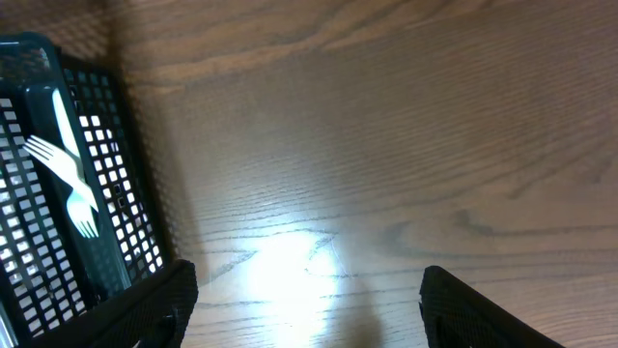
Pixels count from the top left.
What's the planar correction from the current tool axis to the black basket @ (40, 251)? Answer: The gripper should go 26.5cm to the left and 12.8cm down.
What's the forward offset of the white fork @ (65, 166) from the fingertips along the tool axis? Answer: Looks like 21.4cm.
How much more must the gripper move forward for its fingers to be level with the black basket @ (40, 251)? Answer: Close to 17.4cm.
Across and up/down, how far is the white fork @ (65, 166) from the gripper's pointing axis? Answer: The sideways and vertical offset from the gripper's axis to the white fork @ (65, 166) is 24.5cm to the left and 5.4cm down.
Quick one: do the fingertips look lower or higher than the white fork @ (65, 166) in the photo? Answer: The fingertips are lower in the photo.
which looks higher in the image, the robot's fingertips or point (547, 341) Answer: The robot's fingertips are higher in the image.
